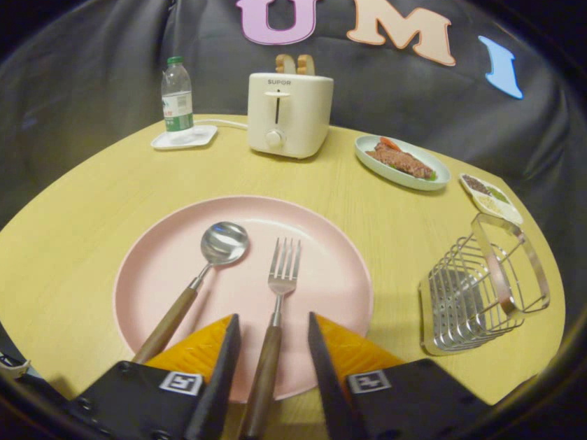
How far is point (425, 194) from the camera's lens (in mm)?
345

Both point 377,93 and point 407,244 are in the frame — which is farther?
point 377,93

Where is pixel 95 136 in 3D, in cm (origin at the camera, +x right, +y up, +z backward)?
(-70.8, 36.3, -53.9)

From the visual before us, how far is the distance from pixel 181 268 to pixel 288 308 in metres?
0.106

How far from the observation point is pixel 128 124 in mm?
628

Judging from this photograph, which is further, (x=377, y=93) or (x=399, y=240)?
(x=377, y=93)

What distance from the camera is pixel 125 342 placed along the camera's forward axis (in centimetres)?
10.6

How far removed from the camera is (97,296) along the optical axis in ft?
0.504

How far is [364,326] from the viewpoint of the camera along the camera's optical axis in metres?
0.140

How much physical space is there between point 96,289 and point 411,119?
0.825 m

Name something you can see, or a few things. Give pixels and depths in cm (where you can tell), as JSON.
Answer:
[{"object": "pale wood table", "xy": [63, 247]}, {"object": "cream toaster", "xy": [289, 114], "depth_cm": 31.9}, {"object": "wire cutlery holder", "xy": [476, 289]}, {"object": "fork", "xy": [273, 317], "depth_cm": 15.2}, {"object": "spoon", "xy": [200, 275], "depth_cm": 17.3}, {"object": "round pink plate", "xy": [161, 275], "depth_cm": 17.8}]

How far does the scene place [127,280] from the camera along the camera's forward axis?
0.494 feet

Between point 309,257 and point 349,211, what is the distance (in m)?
0.108

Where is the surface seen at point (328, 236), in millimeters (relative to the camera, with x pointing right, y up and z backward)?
(34, -19, -221)

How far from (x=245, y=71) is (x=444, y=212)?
0.710 meters

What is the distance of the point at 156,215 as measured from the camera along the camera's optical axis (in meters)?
0.253

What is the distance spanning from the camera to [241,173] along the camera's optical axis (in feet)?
1.128

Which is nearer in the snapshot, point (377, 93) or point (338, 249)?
point (338, 249)
